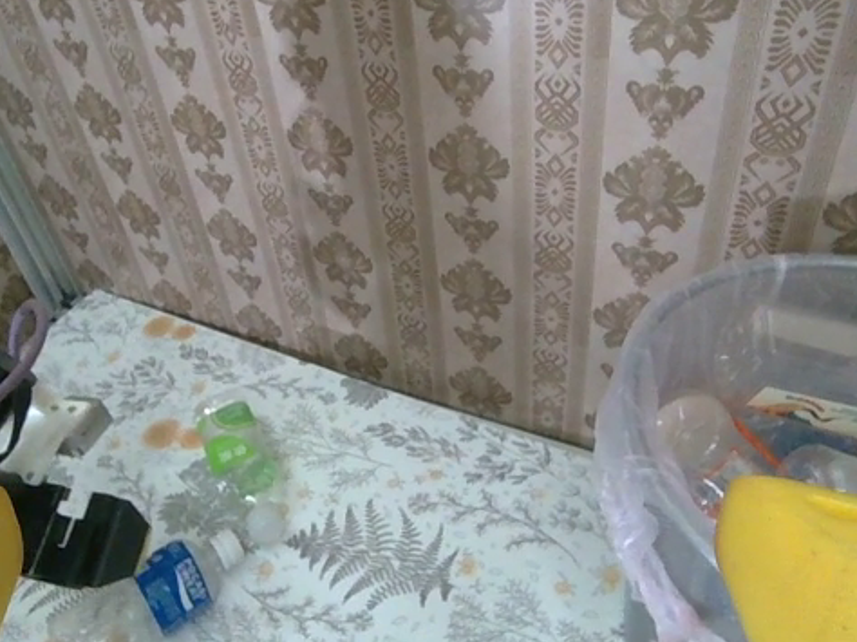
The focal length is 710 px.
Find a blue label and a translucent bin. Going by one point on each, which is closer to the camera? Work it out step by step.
Blue label: at (170, 581), depth ≈ 58.3 cm
Translucent bin: at (725, 330), depth ≈ 45.3 cm
Comparison: 45.3 < 58.3
Closer to the camera: translucent bin
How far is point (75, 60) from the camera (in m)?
0.728
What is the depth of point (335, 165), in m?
0.642
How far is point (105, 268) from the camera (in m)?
0.958
